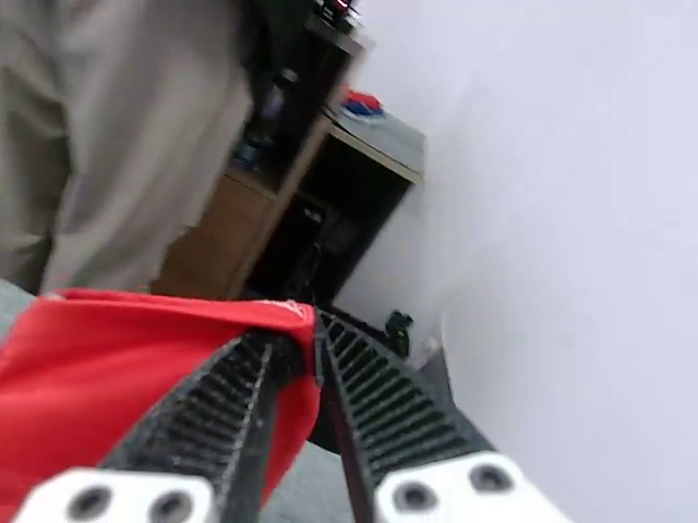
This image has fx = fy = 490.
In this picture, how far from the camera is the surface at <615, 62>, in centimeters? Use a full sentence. The surface at <615, 62> has a depth from the camera of 82.8 centimeters.
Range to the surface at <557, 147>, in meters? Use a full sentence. Relative to the camera, the surface at <557, 147> sits at a depth of 0.885 meters.
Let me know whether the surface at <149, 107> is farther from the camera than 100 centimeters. no
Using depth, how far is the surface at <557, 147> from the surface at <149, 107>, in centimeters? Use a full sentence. The 3D distance between the surface at <557, 147> and the surface at <149, 107> comes to 68.7 centimeters.
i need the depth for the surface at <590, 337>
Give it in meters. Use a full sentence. The depth of the surface at <590, 337> is 0.672 meters.
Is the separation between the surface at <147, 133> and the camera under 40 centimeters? no
